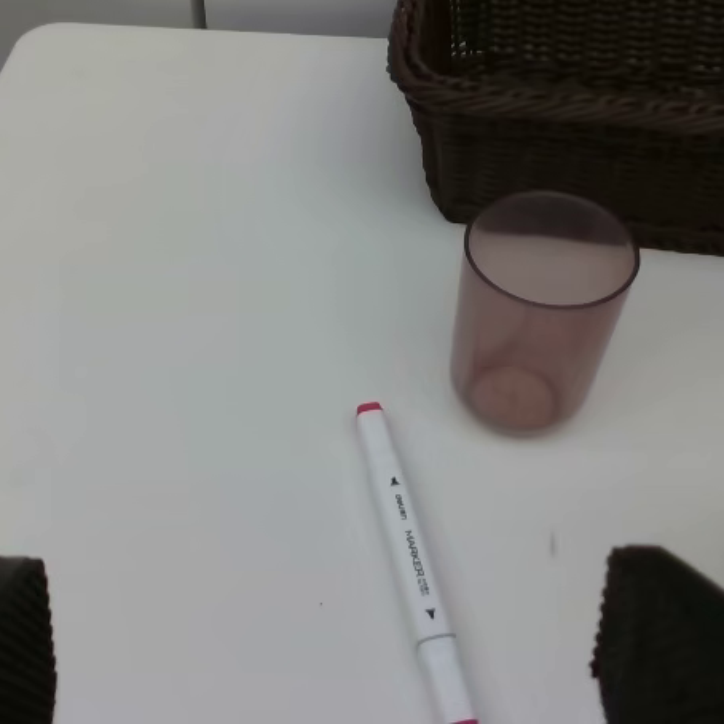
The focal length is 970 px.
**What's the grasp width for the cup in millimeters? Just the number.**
58

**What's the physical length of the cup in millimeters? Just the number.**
99

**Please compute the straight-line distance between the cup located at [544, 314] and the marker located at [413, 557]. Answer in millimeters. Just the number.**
101

